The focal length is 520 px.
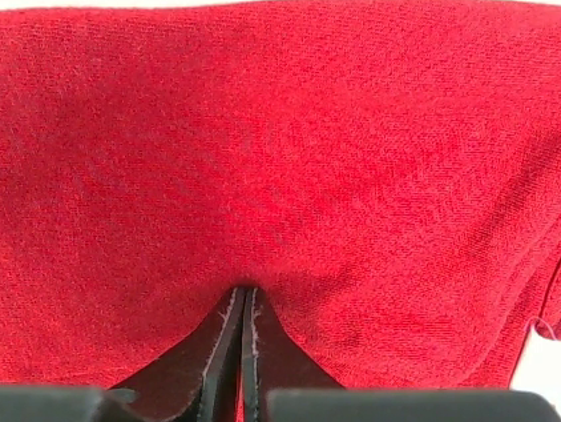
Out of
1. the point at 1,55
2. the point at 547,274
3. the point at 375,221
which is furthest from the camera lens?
the point at 547,274

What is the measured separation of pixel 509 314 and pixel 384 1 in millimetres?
101

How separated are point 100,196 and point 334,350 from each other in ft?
0.257

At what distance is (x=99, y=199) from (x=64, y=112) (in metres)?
0.022

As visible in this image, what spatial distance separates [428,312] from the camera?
0.478 feet

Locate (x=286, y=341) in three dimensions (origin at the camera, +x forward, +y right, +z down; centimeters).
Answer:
(10.3, 0.1, 2.6)

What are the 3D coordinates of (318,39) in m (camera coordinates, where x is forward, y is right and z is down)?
(0.113, 0.008, -0.036)

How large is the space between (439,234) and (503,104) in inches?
1.36

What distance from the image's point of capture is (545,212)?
0.135 metres

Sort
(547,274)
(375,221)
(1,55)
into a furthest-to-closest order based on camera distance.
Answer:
(547,274) → (375,221) → (1,55)

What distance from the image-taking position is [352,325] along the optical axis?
14.5cm

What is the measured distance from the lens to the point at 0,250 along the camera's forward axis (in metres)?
0.128

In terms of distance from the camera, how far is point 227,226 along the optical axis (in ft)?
0.433

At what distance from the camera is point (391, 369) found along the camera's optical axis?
156 millimetres

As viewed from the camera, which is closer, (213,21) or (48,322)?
(213,21)

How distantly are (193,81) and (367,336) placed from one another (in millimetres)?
83

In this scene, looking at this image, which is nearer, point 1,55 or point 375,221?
point 1,55

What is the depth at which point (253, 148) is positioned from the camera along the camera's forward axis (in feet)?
0.405

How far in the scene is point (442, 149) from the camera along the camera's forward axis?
0.415ft

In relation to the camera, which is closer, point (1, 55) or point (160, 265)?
point (1, 55)

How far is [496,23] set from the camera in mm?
116

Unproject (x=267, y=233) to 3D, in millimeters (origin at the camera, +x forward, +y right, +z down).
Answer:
(133, -3, 6)

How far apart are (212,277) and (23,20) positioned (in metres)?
0.073
